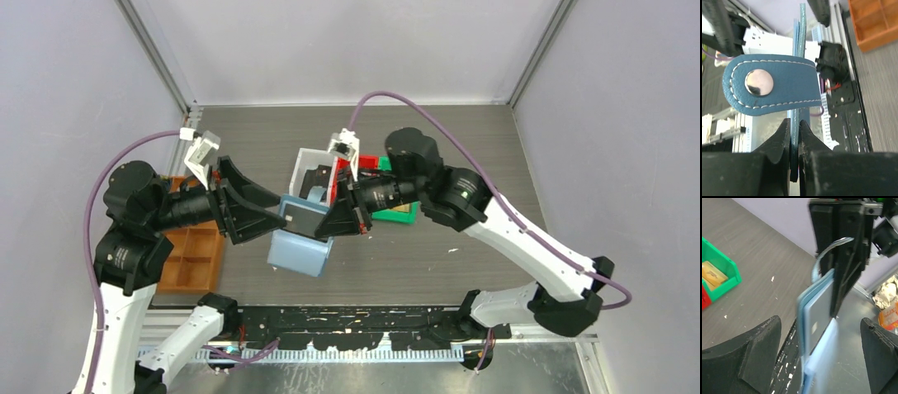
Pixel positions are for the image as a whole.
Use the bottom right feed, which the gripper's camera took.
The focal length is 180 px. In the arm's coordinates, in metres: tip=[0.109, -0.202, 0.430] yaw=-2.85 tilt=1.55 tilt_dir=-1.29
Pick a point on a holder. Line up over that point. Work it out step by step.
Holder: at (816, 320)
Spot straight below the gripper: (814, 322)
Error right in the picture ~ 0.004 m
Error up in the picture ~ 0.007 m
Picture right, in the arm's axes = (cos(yaw), sin(yaw)) = (cos(-2.85), sin(-2.85)) = (-0.958, -0.287)
Picture up, in the arm's axes = (-sin(yaw), cos(yaw)) = (0.287, -0.958)
Move = error right * picture right + error up * picture up = 0.004 * (-0.958, -0.287) + 0.007 * (0.287, -0.958) = (-0.002, -0.008) m
New position = tip + move = (0.109, -0.202) + (-0.002, -0.008) = (0.107, -0.210) m
Distance to move = sqrt((-0.002)**2 + (-0.008)**2) = 0.008 m
Lined up before moving (within 0.02 m)? 0.008 < 0.02, so yes
